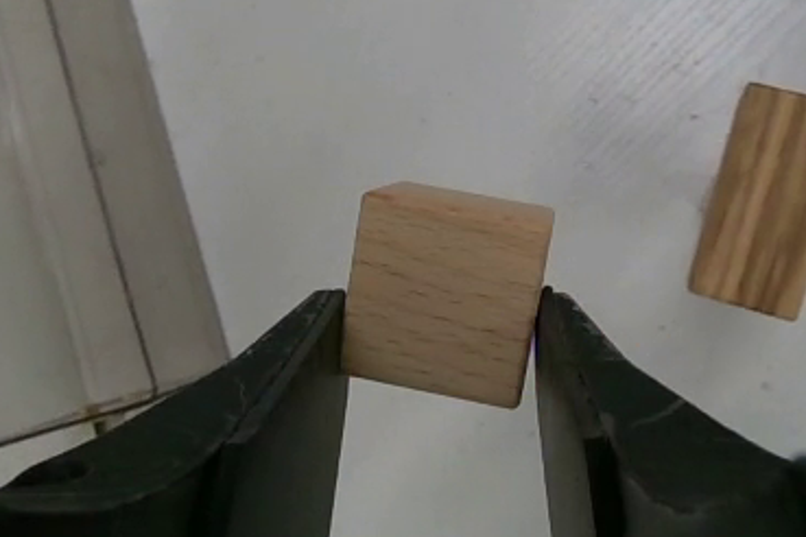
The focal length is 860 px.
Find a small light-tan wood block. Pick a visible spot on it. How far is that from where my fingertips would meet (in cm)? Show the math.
Where the fingertips would meet: pixel (437, 308), depth ≈ 14.9 cm
Small light-tan wood block: pixel (448, 263), depth ≈ 13.2 cm
Ahead = object depth - fingertip depth = 13.2 - 14.9 = -1.7 cm
Right of the fingertips ≈ 0.2 cm
Down from the fingertips ≈ -0.9 cm
Straight-line distance = √(ahead² + right² + down²) = √((-1.7)² + 0.2² + (-0.9)²) = 1.9 cm
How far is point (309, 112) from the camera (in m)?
0.369
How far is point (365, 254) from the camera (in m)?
0.135
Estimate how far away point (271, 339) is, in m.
0.117
